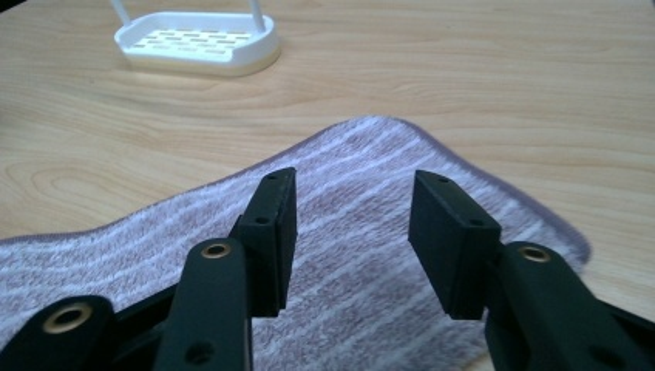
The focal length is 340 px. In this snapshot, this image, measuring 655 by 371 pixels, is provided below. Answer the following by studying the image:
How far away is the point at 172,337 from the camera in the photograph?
0.05 metres

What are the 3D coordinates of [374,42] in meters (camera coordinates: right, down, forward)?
(0.041, -0.124, 0.290)

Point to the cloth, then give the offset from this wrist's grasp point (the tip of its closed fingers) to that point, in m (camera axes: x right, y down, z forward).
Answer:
(348,232), offset (0.002, 0.017, 0.055)

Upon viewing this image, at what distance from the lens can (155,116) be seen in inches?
10.29

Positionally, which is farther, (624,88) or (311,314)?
(624,88)

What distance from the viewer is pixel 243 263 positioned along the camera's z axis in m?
0.07

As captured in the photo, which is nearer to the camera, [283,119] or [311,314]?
[311,314]

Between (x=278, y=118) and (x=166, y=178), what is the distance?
0.276 ft

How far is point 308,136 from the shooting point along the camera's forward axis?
21.8 centimetres

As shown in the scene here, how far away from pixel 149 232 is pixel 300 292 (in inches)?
3.68

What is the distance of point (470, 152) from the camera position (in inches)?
7.56

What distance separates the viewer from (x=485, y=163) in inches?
7.27

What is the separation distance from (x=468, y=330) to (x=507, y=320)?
0.247 ft

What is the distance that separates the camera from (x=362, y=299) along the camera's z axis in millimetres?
144

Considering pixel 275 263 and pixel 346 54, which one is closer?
pixel 275 263

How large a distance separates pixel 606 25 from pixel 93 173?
1.303 ft

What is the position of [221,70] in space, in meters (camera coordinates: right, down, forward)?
(-0.089, -0.097, 0.284)

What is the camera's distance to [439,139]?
7.93 inches
